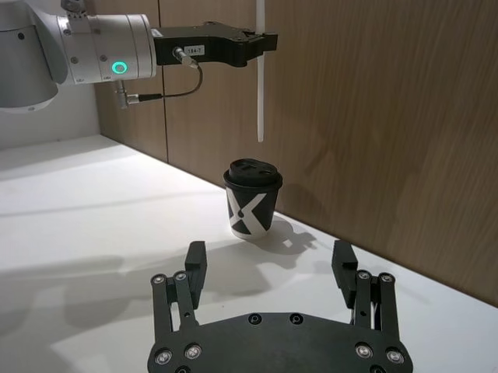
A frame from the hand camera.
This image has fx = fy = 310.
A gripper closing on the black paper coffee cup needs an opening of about 72 mm.
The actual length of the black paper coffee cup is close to 123 mm.
